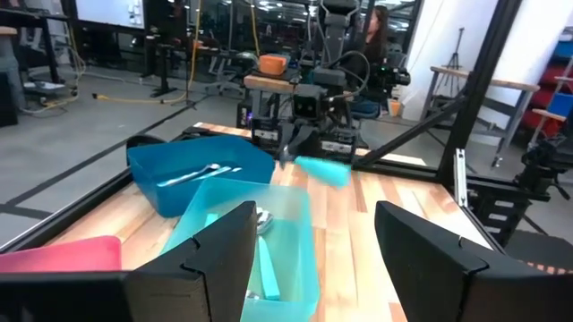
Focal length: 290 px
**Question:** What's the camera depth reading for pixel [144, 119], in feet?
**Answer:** The camera is 10.7 feet from pixel [144, 119].

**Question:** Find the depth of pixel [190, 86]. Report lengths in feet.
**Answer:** Close to 15.3 feet.

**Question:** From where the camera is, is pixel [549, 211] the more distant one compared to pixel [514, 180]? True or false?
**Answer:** True.

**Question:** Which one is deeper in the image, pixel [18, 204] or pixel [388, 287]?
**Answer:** Pixel [18, 204].

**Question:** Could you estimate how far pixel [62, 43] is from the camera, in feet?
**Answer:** Its depth is about 12.5 feet.

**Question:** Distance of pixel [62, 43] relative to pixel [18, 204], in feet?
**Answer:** The distance is about 10.3 feet.

